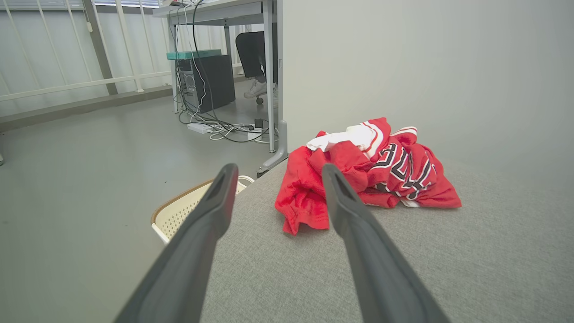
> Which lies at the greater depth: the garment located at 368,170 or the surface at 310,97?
the surface at 310,97
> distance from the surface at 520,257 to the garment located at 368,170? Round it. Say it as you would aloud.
eighteen centimetres
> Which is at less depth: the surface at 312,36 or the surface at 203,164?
the surface at 312,36
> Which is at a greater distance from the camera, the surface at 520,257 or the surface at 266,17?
the surface at 266,17
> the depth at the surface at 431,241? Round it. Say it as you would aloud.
twenty-five centimetres
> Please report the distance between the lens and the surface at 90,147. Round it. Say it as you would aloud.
one hundred forty-three centimetres
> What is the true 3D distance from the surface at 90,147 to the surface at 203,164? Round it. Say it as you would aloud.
ninety-one centimetres
